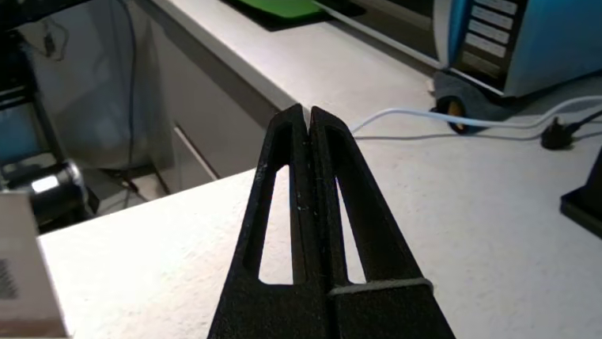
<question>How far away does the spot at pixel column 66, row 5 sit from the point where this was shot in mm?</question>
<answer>The depth is 1310 millimeters.</answer>
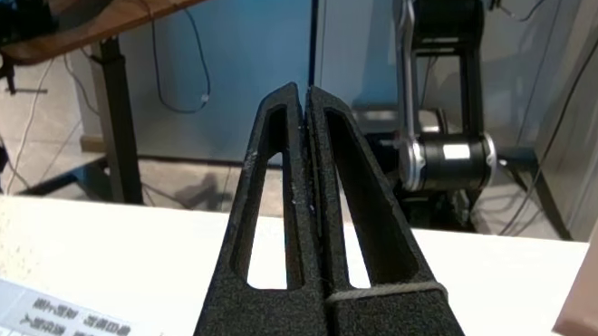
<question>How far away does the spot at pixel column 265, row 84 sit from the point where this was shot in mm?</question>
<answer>The depth is 1788 millimeters.</answer>
